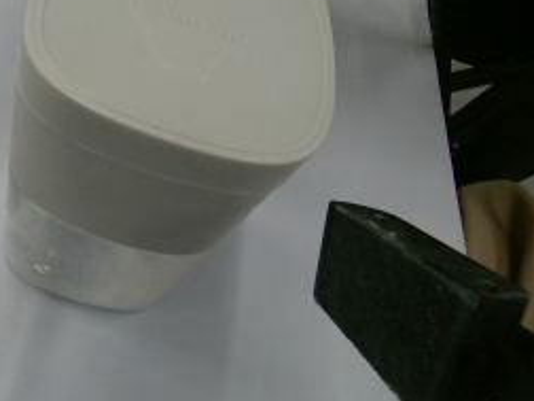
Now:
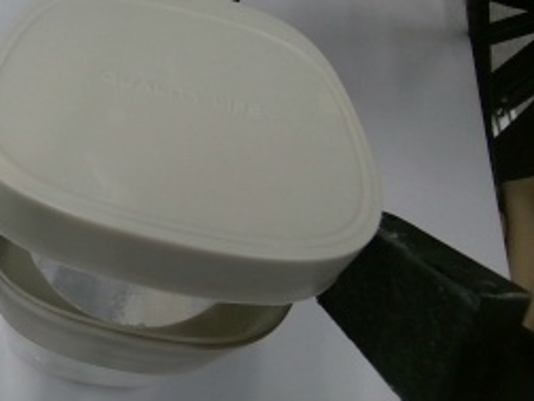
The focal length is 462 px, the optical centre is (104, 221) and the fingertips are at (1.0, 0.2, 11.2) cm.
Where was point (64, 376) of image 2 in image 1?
[56, 293]
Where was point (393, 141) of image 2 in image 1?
[363, 135]
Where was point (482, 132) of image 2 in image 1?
[443, 134]
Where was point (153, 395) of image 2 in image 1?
[139, 319]
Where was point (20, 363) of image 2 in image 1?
[13, 275]
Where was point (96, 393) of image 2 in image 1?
[85, 313]
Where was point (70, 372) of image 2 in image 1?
[64, 287]
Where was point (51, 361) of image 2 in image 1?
[46, 274]
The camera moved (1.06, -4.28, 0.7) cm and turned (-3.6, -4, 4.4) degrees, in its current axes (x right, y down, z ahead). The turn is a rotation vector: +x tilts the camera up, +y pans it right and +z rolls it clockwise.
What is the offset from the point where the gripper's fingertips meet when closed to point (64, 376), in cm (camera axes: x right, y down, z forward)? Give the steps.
Same point in image 1: (56, 293)
Lens distortion: small
With the camera's turn undone = (56, 293) rotated by (3.6, 4, -4.4) degrees = (93, 265)
Shift in y = 265 - 376 = -111 px
Pixels from centre = 265 - 221 = 44 px
Depth = (focal length * move down - pixels from centre * move ahead) / shift = (462 * (-4.28) - 44 * 0.7) / (-111) = (-1977.36 - 30.8) / (-111) = -2008.16 / (-111) = 18.1 cm
Right of the camera = (x - centre x) * depth / focal length = (64 - 104) * 18.1 / 462 = -1.6 cm
Down from the camera = (y - centre y) * depth / focal length = (376 - 221) * 18.1 / 462 = 6.1 cm
From the fingertips = (right, down, depth) - fingertips = (-1.6, 6.1, 18.1) - (1.0, 0.2, 11.2) = (-2.6, 5.9, 6.9) cm
Between the fingers? no
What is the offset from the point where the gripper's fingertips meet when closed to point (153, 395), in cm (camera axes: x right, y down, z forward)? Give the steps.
Same point in image 1: (139, 319)
Lens distortion: small
With the camera's turn undone = (139, 319) rotated by (3.6, 4, -4.4) degrees = (177, 286)
Shift in y = 286 - 395 = -109 px
Pixels from centre = 286 - 221 = 65 px
Depth = (focal length * move down - pixels from centre * move ahead) / shift = (462 * (-4.28) - 65 * 0.7) / (-109) = (-1977.36 - 45.5) / (-109) = -2022.86 / (-109) = 18.6 cm
Right of the camera = (x - centre x) * depth / focal length = (153 - 104) * 18.6 / 462 = 2.0 cm
Down from the camera = (y - centre y) * depth / focal length = (395 - 221) * 18.6 / 462 = 7.0 cm
From the fingertips = (right, down, depth) - fingertips = (2.0, 7.0, 18.6) - (1.0, 0.2, 11.2) = (1.0, 6.8, 7.4) cm
Between the fingers? no
